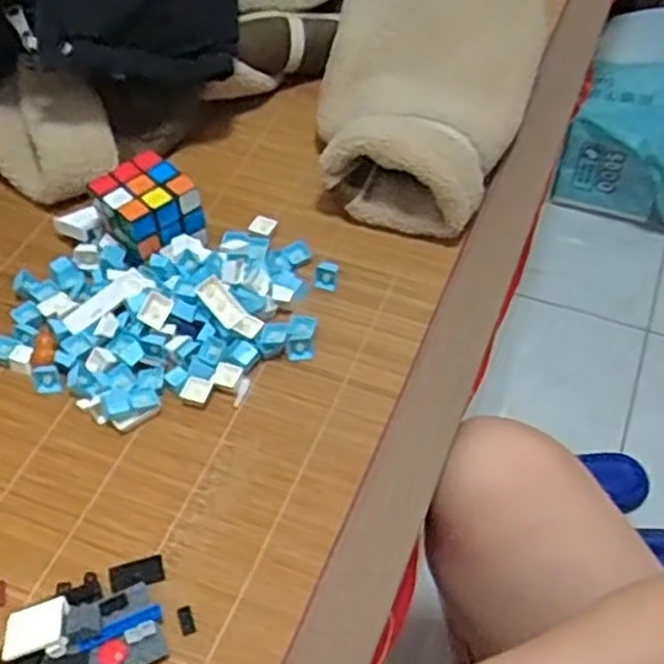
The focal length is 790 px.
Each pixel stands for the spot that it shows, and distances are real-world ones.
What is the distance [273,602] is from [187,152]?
428mm

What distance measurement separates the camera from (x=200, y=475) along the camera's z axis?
0.517 m

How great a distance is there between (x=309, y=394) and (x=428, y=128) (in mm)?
243

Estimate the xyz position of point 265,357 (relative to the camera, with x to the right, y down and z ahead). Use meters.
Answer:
(-0.047, 0.019, 0.566)

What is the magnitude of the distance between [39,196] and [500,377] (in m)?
0.677

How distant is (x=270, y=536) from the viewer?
485 mm

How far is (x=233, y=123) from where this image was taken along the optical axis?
757 mm

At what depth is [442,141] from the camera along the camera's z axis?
24.69 inches

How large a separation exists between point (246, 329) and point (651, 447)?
70.7 cm

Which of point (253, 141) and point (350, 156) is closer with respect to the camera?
point (350, 156)

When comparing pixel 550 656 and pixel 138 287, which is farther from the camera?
pixel 138 287

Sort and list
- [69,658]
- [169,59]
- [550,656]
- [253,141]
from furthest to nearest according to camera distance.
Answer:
[253,141] → [169,59] → [69,658] → [550,656]

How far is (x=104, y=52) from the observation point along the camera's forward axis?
2.158 ft

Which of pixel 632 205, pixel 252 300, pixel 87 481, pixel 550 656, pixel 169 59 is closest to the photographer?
pixel 550 656

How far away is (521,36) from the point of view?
2.453 feet

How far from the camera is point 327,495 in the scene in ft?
1.656

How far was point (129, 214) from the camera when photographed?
59.4cm

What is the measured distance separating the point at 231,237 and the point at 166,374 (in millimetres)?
139

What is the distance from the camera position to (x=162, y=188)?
23.79 inches

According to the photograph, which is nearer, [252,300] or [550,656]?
[550,656]

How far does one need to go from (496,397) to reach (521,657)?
745 millimetres

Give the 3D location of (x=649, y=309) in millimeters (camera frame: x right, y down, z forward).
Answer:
(504, -35, 1229)

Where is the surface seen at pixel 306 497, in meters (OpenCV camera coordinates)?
(-0.017, 0.107, 0.503)
